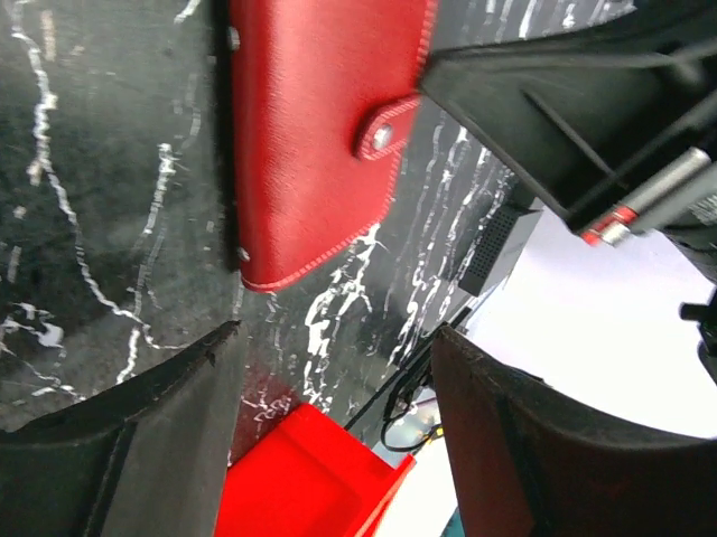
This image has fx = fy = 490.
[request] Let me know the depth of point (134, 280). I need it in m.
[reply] 0.143 metres
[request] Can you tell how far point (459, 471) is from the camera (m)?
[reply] 0.112 metres
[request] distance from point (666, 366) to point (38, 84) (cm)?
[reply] 87.0 centimetres
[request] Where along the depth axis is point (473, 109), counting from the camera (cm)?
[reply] 17.5 centimetres
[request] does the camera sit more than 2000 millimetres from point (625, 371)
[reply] nope
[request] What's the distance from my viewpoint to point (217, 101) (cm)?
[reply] 13.6 centimetres
